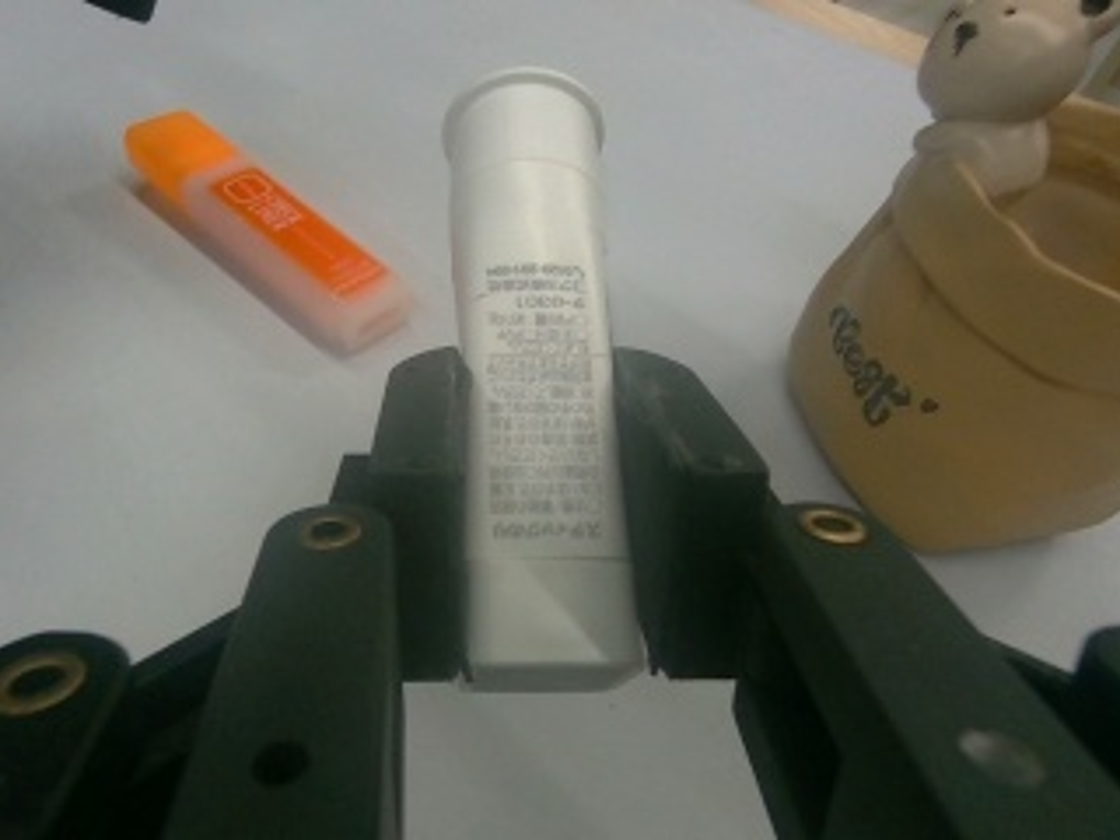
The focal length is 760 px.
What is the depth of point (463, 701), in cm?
15.0
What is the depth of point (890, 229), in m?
0.166
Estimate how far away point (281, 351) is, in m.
0.210
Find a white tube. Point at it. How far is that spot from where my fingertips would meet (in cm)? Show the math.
Where the fingertips would meet: at (542, 464), depth ≈ 11.2 cm
White tube: at (551, 621), depth ≈ 8.0 cm
Ahead = object depth - fingertip depth = 8.0 - 11.2 = -3.2 cm
Right of the fingertips ≈ -0.2 cm
Down from the fingertips ≈ 1.5 cm
Straight-line distance = √(ahead² + right² + down²) = √((-3.2)² + (-0.2)² + 1.5²) = 3.5 cm
